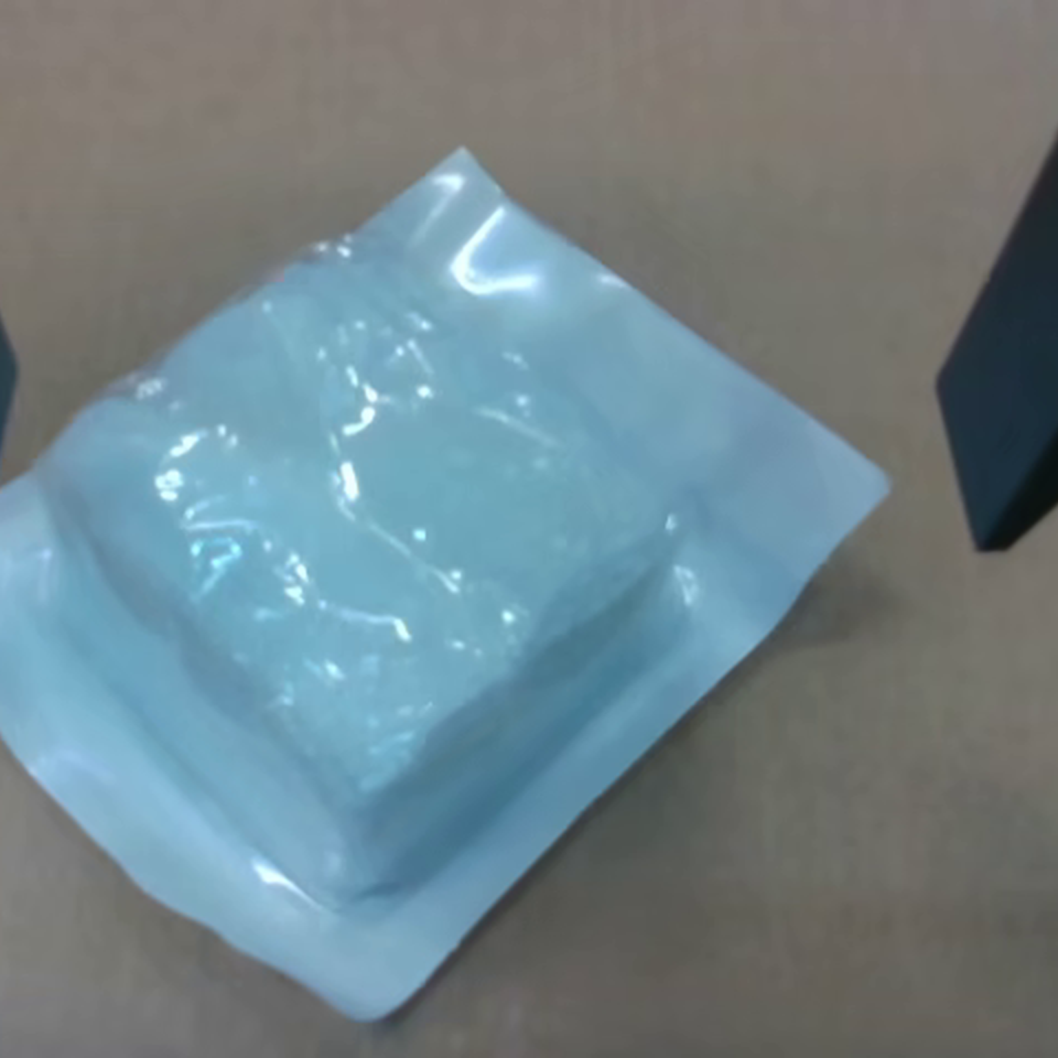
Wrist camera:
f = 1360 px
is the small white packet thinner than 4cm across
(Y/N)
N
What's the biggest dimension of the small white packet in cm?
8.7cm
